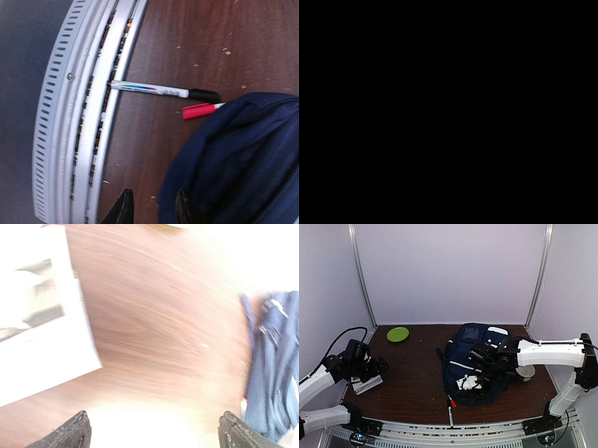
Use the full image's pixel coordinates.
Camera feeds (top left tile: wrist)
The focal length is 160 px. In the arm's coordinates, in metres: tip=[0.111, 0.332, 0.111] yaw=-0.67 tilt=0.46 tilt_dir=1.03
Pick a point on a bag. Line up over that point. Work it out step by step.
Bag: at (243, 163)
Spot straight below the gripper: (159, 157)
Error right in the picture ≈ 0.080 m
Error up in the picture ≈ 0.006 m (as if seen from straight overhead; perspective puts the point's pixel below the landing spot)
Picture right, in the arm's axes = (cos(yaw), sin(yaw)) = (cos(-0.67), sin(-0.67)) = (0.784, -0.621)
Picture up, in the arm's axes = (-sin(yaw), cos(yaw)) = (0.621, 0.784)
Move = error right * picture right + error up * picture up = 0.080 * (0.784, -0.621) + 0.006 * (0.621, 0.784) = (0.066, -0.045) m
New position = tip + move = (0.111, 0.332) + (0.066, -0.045) = (0.177, 0.287) m
Distance to move = sqrt(0.066^2 + (-0.045)^2) = 0.080 m
Lined up to begin with (within 0.02 m)? 0.080 >= 0.02, so no
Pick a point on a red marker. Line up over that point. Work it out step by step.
Red marker: at (199, 110)
Spot straight below the gripper: (159, 157)
Error right in the picture ≈ 0.049 m
Error up in the picture ≈ 0.058 m
Picture right, in the arm's axes = (cos(yaw), sin(yaw)) = (cos(-0.67), sin(-0.67)) = (0.784, -0.621)
Picture up, in the arm's axes = (-sin(yaw), cos(yaw)) = (0.621, 0.784)
Move = error right * picture right + error up * picture up = 0.049 * (0.784, -0.621) + 0.058 * (0.621, 0.784) = (0.074, 0.015) m
New position = tip + move = (0.111, 0.332) + (0.074, 0.015) = (0.185, 0.347) m
Distance to move = sqrt(0.074^2 + 0.015^2) = 0.076 m
Lined up to begin with (within 0.02 m)? 0.076 >= 0.02, so no
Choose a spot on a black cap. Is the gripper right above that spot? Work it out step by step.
Black cap: at (204, 96)
Spot straight below the gripper: (159, 157)
Error right in the picture ≈ 0.056 m
Error up in the picture ≈ 0.075 m
Picture right, in the arm's axes = (cos(yaw), sin(yaw)) = (cos(-0.67), sin(-0.67)) = (0.784, -0.621)
Picture up, in the arm's axes = (-sin(yaw), cos(yaw)) = (0.621, 0.784)
Move = error right * picture right + error up * picture up = 0.056 * (0.784, -0.621) + 0.075 * (0.621, 0.784) = (0.090, 0.024) m
New position = tip + move = (0.111, 0.332) + (0.090, 0.024) = (0.201, 0.356) m
Distance to move = sqrt(0.090^2 + 0.024^2) = 0.093 m
Lined up (within 0.02 m)? 0.093 >= 0.02, so no
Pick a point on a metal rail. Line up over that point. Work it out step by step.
Metal rail: at (84, 116)
Spot straight below the gripper: (159, 157)
Error right in the picture ≈ -0.101 m
Error up in the picture ≈ 0.053 m
Picture right, in the arm's axes = (cos(yaw), sin(yaw)) = (cos(-0.67), sin(-0.67)) = (0.784, -0.621)
Picture up, in the arm's axes = (-sin(yaw), cos(yaw)) = (0.621, 0.784)
Move = error right * picture right + error up * picture up = -0.101 * (0.784, -0.621) + 0.053 * (0.621, 0.784) = (-0.046, 0.104) m
New position = tip + move = (0.111, 0.332) + (-0.046, 0.104) = (0.065, 0.436) m
Distance to move = sqrt((-0.046)^2 + 0.104^2) = 0.114 m
Lined up to begin with (within 0.02 m)? 0.114 >= 0.02, so no
